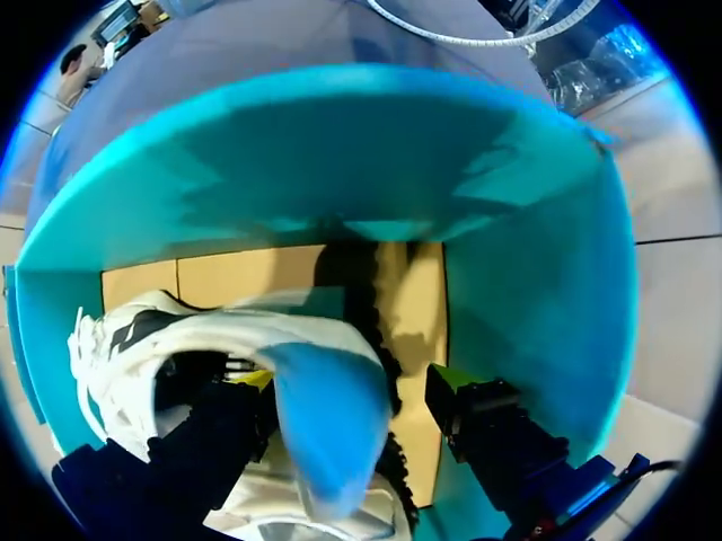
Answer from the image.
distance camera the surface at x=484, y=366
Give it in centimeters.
roughly 11.2 cm
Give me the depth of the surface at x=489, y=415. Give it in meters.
roughly 0.059 m
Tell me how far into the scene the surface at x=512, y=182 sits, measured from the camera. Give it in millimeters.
roughly 61 mm
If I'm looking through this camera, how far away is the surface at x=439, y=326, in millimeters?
roughly 164 mm
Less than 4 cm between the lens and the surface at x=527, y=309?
no
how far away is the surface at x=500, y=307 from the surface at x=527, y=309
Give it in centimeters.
roughly 2.1 cm
